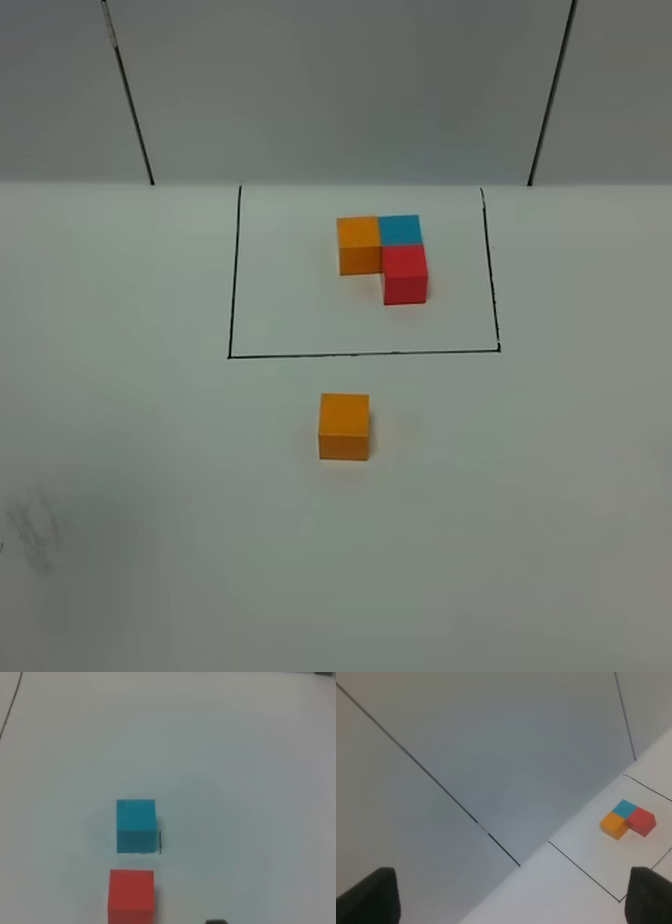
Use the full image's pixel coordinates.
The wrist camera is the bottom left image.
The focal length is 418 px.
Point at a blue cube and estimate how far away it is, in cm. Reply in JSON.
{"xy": [135, 825], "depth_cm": 41.6}
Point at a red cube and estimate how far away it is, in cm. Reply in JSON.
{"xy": [131, 897], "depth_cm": 36.7}
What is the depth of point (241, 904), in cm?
40.9
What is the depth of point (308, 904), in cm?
41.3
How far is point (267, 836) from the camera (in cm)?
46.6
